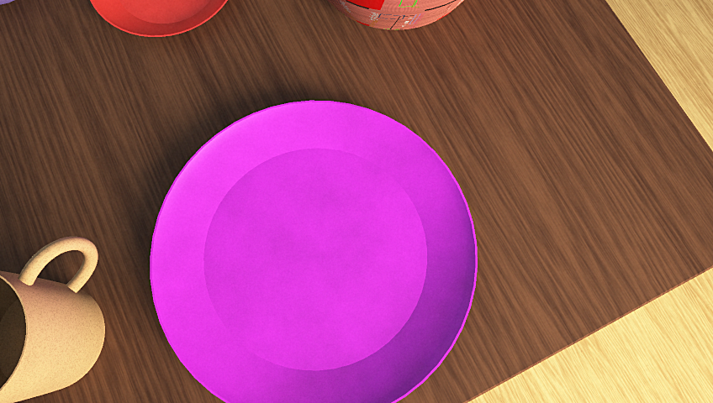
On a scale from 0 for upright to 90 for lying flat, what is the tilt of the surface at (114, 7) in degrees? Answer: 63
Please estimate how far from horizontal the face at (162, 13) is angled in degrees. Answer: 0
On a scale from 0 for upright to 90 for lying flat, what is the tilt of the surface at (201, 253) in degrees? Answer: 74
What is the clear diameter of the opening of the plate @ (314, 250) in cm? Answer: 26.0
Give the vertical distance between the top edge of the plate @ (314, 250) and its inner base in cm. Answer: 1.6
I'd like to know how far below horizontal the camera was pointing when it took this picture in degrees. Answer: 76
